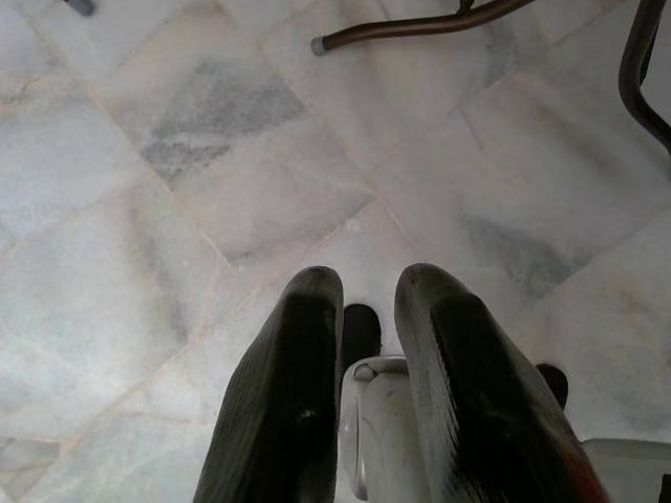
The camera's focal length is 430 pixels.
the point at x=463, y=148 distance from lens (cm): 68
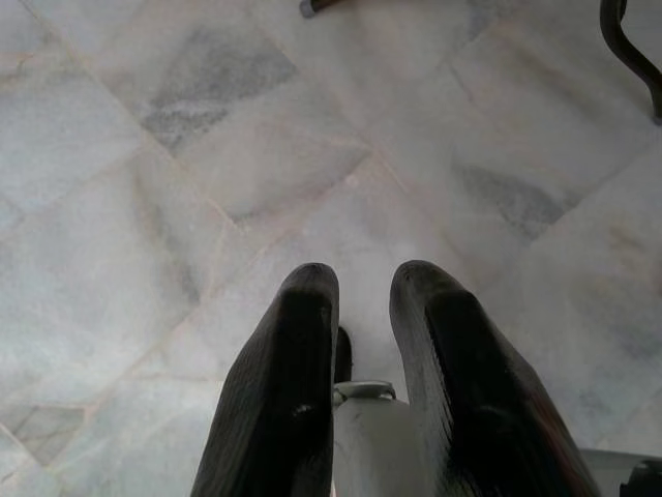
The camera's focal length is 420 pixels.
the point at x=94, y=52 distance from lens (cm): 68
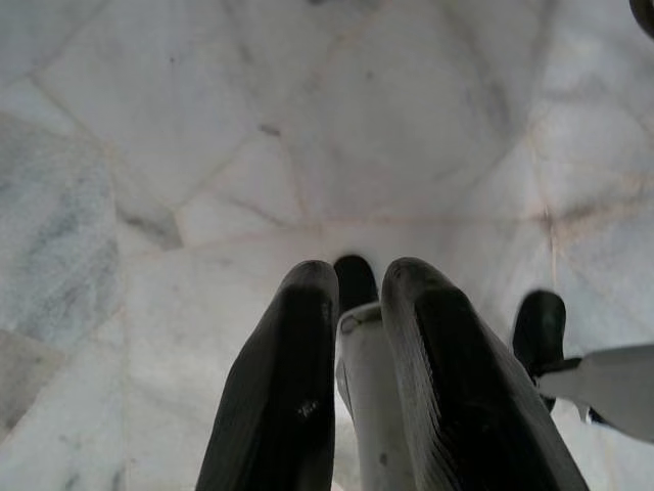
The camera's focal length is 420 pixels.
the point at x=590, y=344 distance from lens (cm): 66
